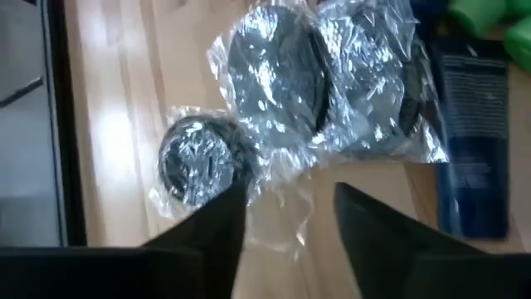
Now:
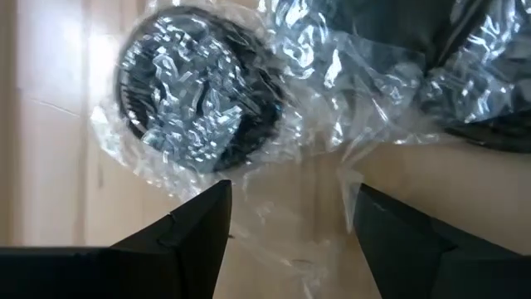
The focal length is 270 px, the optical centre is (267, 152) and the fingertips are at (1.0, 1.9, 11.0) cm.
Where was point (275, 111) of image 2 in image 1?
[250, 164]
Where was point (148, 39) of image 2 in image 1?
[173, 141]
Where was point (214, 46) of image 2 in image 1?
[210, 135]
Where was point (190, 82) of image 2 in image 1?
[202, 159]
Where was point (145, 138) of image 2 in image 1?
[184, 200]
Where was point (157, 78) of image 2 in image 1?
[183, 162]
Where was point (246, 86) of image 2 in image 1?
[232, 154]
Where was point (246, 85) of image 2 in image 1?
[231, 153]
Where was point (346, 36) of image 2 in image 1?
[273, 120]
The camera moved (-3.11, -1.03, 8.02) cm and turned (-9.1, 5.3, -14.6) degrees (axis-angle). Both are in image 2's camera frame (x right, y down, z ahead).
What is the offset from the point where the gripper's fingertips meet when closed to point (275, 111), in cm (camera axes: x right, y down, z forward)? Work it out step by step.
Same point in image 1: (250, 164)
Lens distortion: small
Corrected for the turn = (250, 164) rotated by (9.1, -5.3, 14.6) degrees = (228, 113)
Shift in x = 228 - 275 = -47 px
Pixels from centre = 228 - 267 = -39 px
Depth = (focal length * move right - pixels from centre * move ahead) / shift = (270 * (-3.11) - (-39) * 8.02) / (-47) = (-839.7 - (-312.78)) / (-47) = -526.92 / (-47) = 11.2 cm
Right of the camera = (x - centre x) * depth / focal length = (275 - 267) * 11.2 / 270 = 0.3 cm
Down from the camera = (y - centre y) * depth / focal length = (111 - 152) * 11.2 / 270 = -1.7 cm
Offset = (right, down, depth) - fingertips = (0.3, -1.7, 11.2) - (1.0, 1.9, 11.0) = (-0.7, -3.6, 0.2) cm
Between the fingers? no
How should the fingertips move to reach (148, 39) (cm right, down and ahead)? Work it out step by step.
Same point in image 1: (173, 141)
Lens distortion: small
Corrected for the turn = (173, 141) rotated by (9.1, -5.3, 14.6) degrees = (153, 68)
Shift in y = 68 - 39 = 29 px
Pixels from centre = 68 - 152 = -84 px
Depth = (focal length * move down - pixels from centre * move ahead) / shift = (270 * (-1.03) - (-84) * 8.02) / 29 = (-278.1 - (-673.68)) / 29 = 395.58 / 29 = 13.6 cm
Right of the camera = (x - centre x) * depth / focal length = (148 - 267) * 13.6 / 270 = -6.0 cm
Down from the camera = (y - centre y) * depth / focal length = (39 - 152) * 13.6 / 270 = -5.7 cm
Offset = (right, down, depth) - fingertips = (-6.0, -5.7, 13.6) - (1.0, 1.9, 11.0) = (-7.0, -7.6, 2.6) cm
Between the fingers? no
